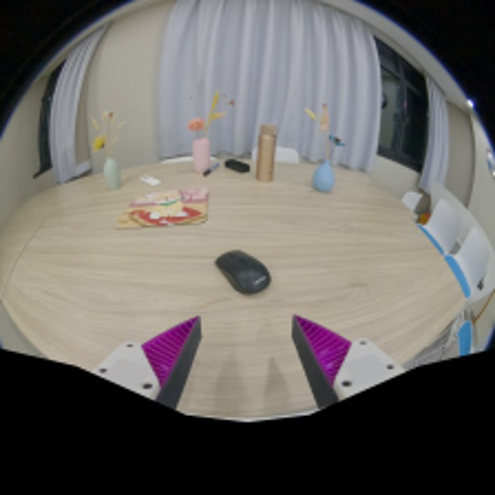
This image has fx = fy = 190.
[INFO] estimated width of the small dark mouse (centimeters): 6
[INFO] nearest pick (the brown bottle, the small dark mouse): small dark mouse
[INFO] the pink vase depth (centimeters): 66
